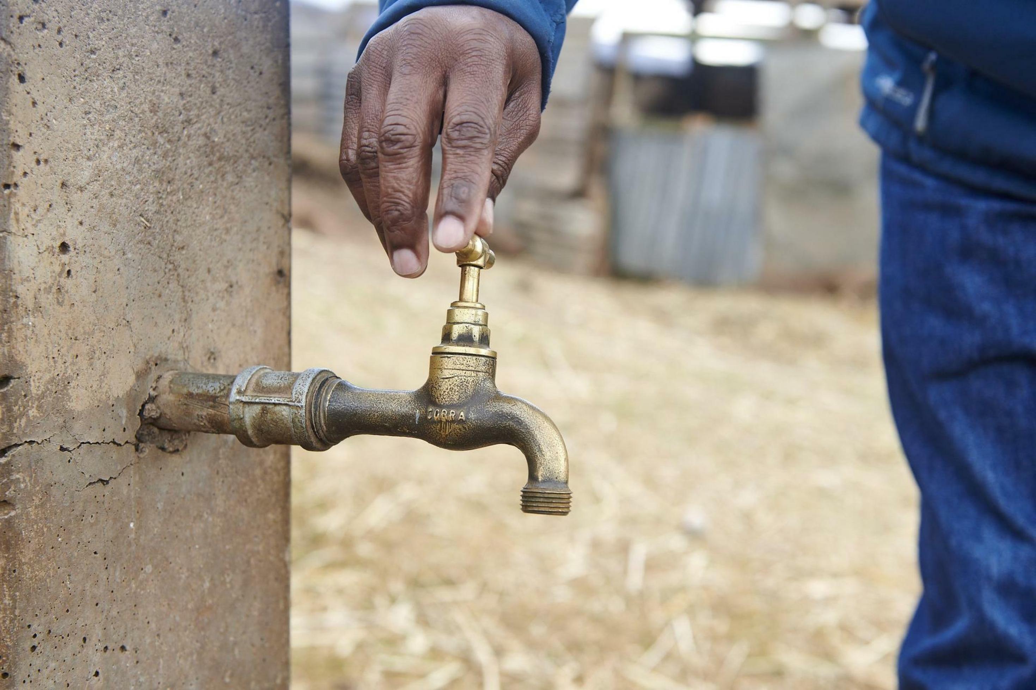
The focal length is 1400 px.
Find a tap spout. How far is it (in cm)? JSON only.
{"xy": [459, 423], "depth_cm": 68.8}
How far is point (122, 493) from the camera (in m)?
0.714
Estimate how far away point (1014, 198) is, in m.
0.819
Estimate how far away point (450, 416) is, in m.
0.688
